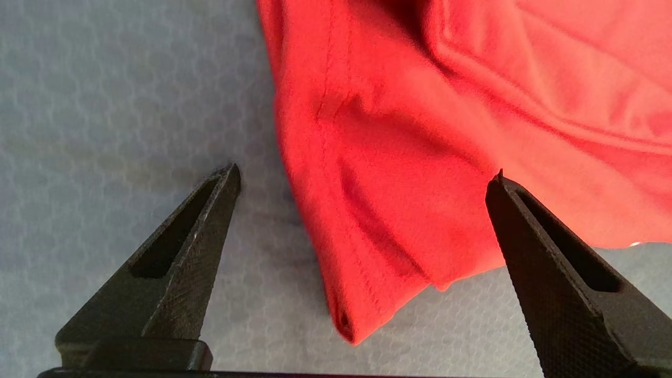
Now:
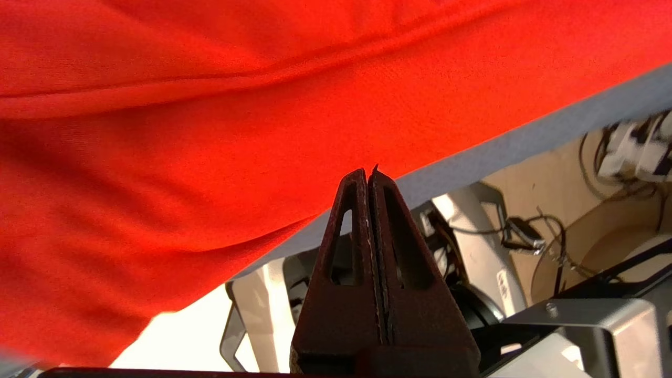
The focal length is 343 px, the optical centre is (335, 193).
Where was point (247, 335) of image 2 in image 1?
out of view
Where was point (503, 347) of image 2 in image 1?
out of view
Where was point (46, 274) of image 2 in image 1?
out of view
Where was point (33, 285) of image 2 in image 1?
out of view
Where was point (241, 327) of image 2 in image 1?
out of view
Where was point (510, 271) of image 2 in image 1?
out of view
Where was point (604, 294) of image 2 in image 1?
out of view
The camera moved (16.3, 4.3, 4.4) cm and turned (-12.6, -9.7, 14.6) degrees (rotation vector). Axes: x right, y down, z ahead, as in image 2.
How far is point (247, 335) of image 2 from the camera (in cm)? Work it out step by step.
Same point in image 1: out of view, so can't triangulate
Estimated depth ≈ 59.7 cm
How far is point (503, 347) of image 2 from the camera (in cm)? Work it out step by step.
Same point in image 1: out of view, so can't triangulate
Estimated depth ≈ 33.2 cm
